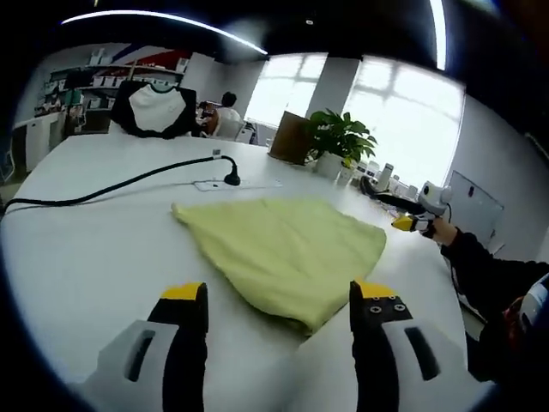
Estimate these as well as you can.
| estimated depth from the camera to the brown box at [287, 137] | 88.8 cm. |
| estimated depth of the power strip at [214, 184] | 34.8 cm. |
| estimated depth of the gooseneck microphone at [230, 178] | 37.8 cm. |
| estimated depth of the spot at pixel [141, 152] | 38.4 cm. |
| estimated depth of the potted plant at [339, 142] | 84.2 cm. |
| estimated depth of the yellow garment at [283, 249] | 22.9 cm. |
